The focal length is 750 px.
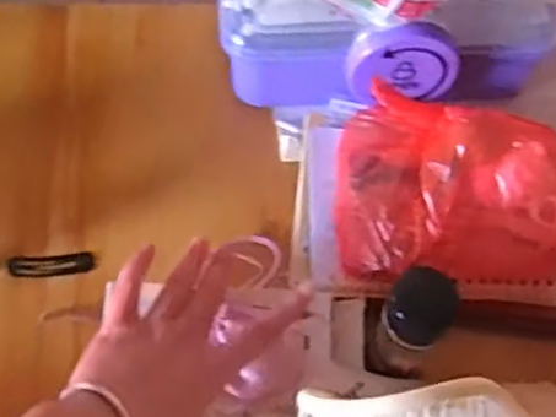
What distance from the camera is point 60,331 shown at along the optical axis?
51.5cm

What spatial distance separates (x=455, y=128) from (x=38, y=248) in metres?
0.31

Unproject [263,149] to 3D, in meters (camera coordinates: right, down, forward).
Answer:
(-0.012, -0.047, 0.592)

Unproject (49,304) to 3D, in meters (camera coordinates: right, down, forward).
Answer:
(-0.158, 0.067, 0.522)

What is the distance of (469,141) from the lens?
48.4cm

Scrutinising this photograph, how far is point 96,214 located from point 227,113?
0.434 ft

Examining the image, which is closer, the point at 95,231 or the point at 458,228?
the point at 458,228

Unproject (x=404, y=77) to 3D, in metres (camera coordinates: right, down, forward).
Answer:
(0.091, -0.094, 0.540)

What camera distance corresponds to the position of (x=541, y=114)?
0.60 m

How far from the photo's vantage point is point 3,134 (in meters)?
0.59

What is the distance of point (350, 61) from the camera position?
0.53 meters

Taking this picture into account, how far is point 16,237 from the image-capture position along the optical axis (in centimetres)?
54.8

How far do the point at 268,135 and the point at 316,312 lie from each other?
172mm

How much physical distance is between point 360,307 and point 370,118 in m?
0.14

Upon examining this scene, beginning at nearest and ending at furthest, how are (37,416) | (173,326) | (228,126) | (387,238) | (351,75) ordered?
1. (37,416)
2. (173,326)
3. (387,238)
4. (351,75)
5. (228,126)

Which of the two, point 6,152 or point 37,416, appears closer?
point 37,416

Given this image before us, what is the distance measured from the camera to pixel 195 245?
0.47 m

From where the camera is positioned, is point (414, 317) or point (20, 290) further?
point (20, 290)

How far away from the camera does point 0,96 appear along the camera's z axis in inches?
24.04

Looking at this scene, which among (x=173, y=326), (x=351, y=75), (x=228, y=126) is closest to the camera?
(x=173, y=326)

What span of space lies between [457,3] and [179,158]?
0.24 meters

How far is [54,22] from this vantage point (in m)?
0.65

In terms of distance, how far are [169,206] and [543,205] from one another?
268 millimetres
